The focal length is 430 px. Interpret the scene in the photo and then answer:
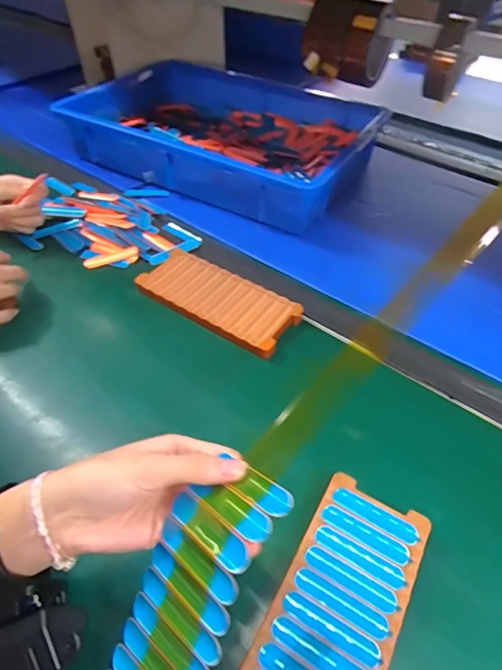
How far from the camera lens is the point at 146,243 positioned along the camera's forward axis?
539 mm

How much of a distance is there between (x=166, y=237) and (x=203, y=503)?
39.8 cm

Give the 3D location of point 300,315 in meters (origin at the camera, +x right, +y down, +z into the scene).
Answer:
(0.052, -0.020, 0.453)

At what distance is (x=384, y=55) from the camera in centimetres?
62.0

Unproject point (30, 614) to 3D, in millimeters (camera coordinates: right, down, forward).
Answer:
(-117, 149, 229)

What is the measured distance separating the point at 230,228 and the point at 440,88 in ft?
1.087

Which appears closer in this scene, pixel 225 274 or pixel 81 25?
pixel 225 274

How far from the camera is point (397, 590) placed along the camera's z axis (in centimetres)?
28.1

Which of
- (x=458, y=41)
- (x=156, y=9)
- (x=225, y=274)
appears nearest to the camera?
(x=225, y=274)

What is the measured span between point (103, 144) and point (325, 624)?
67.3 cm

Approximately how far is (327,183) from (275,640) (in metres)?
0.471

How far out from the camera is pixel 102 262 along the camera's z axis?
1.693 feet

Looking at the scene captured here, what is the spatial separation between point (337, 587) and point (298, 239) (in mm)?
418

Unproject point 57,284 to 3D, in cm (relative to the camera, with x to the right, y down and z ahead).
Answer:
(-22.6, -5.9, 50.2)

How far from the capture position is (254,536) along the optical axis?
206mm

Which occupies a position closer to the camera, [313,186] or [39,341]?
[39,341]

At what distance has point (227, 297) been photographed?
0.467m

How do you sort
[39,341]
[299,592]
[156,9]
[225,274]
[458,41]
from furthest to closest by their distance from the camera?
[156,9], [458,41], [225,274], [39,341], [299,592]

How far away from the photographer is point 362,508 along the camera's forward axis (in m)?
0.316

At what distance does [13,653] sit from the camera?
0.744ft

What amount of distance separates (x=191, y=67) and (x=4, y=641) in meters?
0.877

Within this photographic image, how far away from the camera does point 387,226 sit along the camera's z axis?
0.598m
